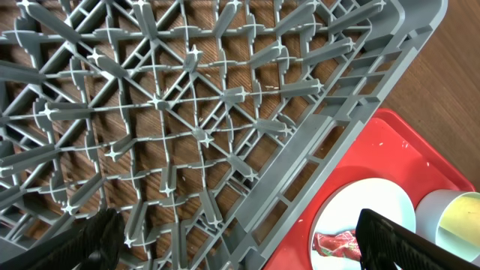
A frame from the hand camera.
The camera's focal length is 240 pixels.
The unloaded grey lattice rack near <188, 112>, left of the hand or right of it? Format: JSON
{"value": "left"}
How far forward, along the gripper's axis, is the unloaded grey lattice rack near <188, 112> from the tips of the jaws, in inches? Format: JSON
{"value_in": 7.6}
